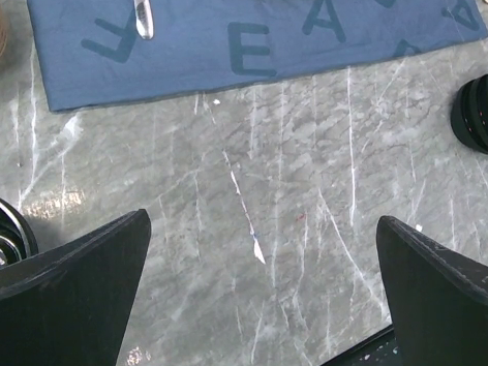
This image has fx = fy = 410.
(1) Need the left-right offset of the fork at (x=142, y=4) wrt the fingertips. Answer in a sentence.
Solution: The left/right displacement of the fork at (x=142, y=4) relative to the tool tip is 4.6 inches left.
(2) How much farther forward along the gripper's axis is the fork at (x=142, y=4) than the fingertips? Answer in a sentence.
Solution: The forward distance from the fingertips along the gripper's pointing direction to the fork at (x=142, y=4) is 10.1 inches.
